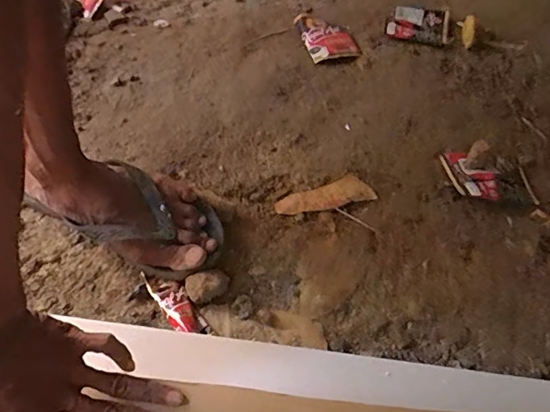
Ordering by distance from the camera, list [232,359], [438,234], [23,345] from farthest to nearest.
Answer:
[438,234]
[232,359]
[23,345]

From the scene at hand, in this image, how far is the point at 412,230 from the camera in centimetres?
58.4

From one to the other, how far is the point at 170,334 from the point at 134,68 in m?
0.437

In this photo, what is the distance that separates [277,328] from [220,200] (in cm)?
17.2

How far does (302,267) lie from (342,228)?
0.236 ft

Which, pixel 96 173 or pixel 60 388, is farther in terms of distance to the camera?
pixel 96 173

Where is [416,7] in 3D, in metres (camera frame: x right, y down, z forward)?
(0.229, -0.320, 0.816)

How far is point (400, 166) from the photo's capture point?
2.096ft

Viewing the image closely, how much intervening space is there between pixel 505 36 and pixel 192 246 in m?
0.597

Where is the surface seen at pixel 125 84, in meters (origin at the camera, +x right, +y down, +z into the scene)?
(-0.210, -0.171, 0.719)

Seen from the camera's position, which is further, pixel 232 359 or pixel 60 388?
pixel 232 359

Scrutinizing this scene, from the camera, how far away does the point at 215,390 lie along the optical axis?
1.387 ft

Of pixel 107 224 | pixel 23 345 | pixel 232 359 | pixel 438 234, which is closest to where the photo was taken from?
pixel 23 345

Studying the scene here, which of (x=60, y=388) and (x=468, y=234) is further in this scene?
(x=468, y=234)

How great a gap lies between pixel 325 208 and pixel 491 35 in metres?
0.411

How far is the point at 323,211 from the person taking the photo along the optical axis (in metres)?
0.600

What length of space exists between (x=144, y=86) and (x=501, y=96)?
509 millimetres

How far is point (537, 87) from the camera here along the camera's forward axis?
724 mm

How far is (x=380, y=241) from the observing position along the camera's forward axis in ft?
1.885

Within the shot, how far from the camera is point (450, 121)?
0.690 meters

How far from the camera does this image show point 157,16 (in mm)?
835

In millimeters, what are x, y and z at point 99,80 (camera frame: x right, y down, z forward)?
(-251, -180, 735)

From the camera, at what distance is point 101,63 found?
29.85 inches
